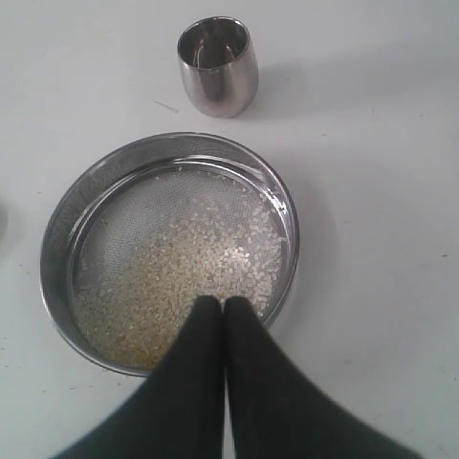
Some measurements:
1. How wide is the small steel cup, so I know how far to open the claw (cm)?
7.0 centimeters
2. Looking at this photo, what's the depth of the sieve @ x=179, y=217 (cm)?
42.9 centimeters
